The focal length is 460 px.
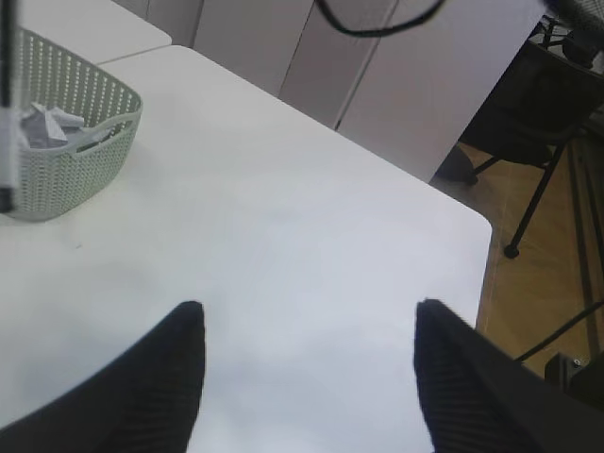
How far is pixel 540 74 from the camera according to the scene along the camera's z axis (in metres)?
1.670

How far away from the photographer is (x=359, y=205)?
2.026 ft

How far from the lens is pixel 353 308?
18.63 inches

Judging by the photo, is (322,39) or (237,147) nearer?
(237,147)

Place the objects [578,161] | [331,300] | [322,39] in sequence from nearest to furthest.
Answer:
[331,300] < [322,39] < [578,161]

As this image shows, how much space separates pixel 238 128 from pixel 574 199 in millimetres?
3008

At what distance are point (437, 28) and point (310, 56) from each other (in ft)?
1.677

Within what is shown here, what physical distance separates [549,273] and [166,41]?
2.104m

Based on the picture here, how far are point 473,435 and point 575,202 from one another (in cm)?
339.1

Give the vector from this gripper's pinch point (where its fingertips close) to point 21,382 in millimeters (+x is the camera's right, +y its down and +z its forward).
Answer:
(-190, 83, 192)

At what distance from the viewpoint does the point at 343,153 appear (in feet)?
2.326

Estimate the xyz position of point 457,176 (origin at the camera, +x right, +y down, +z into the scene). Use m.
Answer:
(0.886, -0.202, 2.667)

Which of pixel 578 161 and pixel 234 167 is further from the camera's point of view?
pixel 578 161

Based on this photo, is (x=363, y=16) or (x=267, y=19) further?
(x=267, y=19)

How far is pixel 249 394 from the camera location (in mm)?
364

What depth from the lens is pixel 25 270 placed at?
0.376 meters

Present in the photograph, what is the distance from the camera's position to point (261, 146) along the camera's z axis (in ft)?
2.097

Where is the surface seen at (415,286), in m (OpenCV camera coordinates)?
(0.130, 0.086, 0.534)

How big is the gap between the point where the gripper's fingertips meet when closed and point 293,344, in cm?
30.6

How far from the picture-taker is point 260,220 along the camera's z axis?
1.716 ft

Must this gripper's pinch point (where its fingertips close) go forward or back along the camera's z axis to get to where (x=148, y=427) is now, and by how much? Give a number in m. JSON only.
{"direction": "back", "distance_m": 0.038}

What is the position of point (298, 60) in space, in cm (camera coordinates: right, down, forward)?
(-1.5, -60.7, 187.8)

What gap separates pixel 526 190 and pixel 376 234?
2.621m

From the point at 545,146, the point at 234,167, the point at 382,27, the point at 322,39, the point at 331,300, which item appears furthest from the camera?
the point at 545,146

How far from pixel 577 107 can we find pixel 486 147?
34.3cm

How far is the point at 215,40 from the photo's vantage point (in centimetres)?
185.9

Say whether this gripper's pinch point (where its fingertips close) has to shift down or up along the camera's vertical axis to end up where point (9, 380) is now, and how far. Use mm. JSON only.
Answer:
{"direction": "down", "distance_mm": 81}
